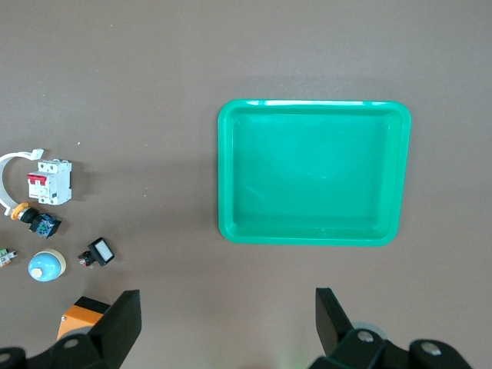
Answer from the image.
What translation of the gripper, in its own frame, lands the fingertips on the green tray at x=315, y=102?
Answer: Right 13.0 centimeters; up 16.1 centimeters; forward 36.6 centimeters.
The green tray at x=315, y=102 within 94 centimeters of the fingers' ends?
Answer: Yes.
